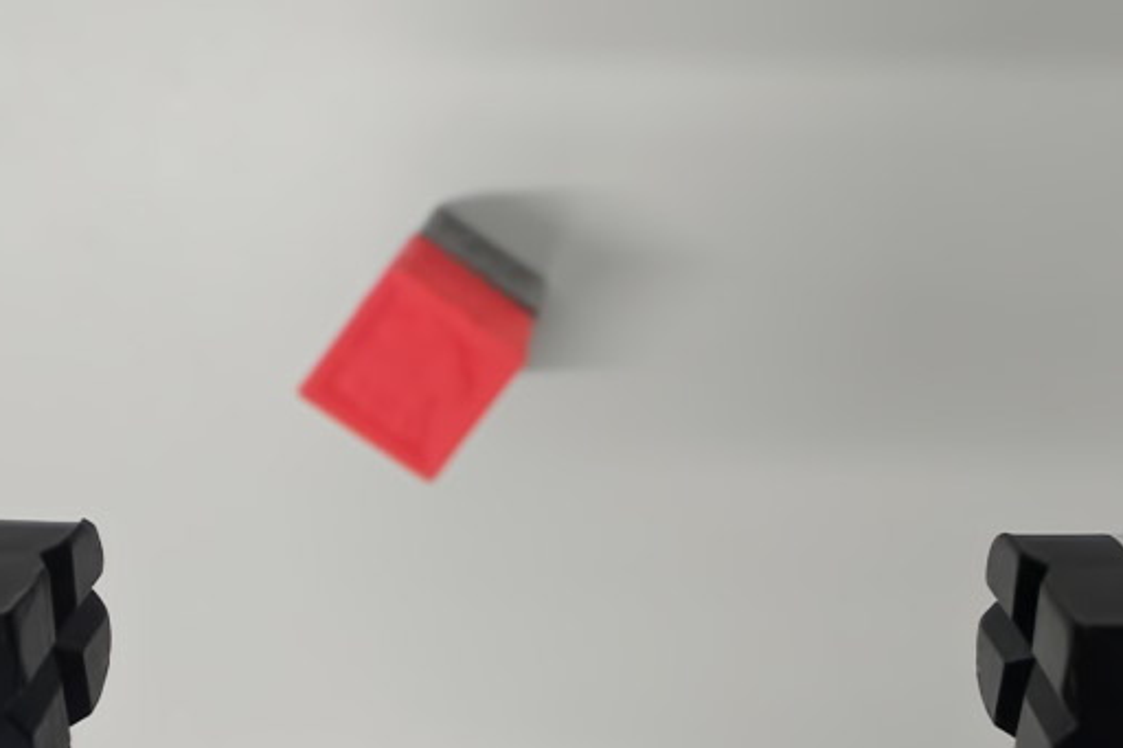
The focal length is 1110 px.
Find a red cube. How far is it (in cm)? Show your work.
Pixel: (417, 360)
Edges: (370, 292), (498, 392)
Apparent span = √((498 - 370)² + (392 - 292)²) = 162 px
Real span ≈ 5.2 cm
Depth = focal length · real span / apparent span = 1110 · 5.2 / 162 = 35.6 cm
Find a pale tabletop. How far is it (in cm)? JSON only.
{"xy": [834, 64], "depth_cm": 44.2}
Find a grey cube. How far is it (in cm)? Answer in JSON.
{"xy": [498, 257], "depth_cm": 44.8}
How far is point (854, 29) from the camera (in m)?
0.439
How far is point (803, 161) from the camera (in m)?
0.450
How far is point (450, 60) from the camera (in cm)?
44.3
